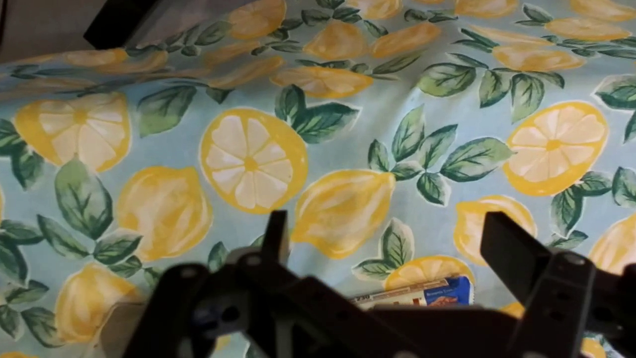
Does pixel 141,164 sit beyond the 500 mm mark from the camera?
no

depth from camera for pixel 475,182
The photo places pixel 475,182 at a depth of 285 mm.

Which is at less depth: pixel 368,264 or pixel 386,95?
Looking at pixel 368,264 and pixel 386,95, the camera sits closer to pixel 386,95.

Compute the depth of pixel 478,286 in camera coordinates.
Pixel 478,286 sits 321 mm from the camera.

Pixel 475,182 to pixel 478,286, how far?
The segment joining pixel 475,182 and pixel 478,286 has a length of 101 mm.

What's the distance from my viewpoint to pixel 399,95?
The depth of pixel 399,95 is 262 mm.

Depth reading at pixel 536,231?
Looking through the camera, pixel 536,231 is about 305 mm away.

